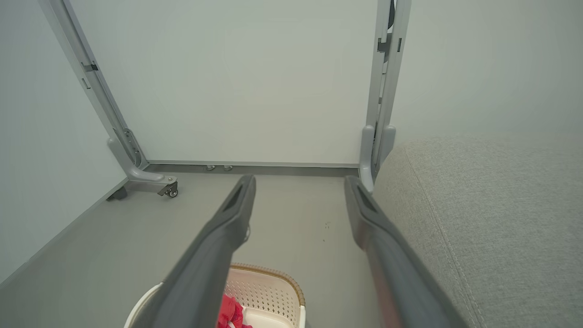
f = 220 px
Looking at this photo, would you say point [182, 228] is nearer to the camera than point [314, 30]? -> no
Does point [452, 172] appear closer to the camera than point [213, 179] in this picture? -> yes
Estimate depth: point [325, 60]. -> Roughly 67.8 cm.
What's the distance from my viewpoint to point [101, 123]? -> It's 78.4 cm away.
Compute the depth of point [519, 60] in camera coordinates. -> The depth is 58.9 cm.
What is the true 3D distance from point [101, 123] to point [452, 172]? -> They're about 104.5 cm apart.
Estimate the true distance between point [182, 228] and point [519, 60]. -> About 114.6 cm.
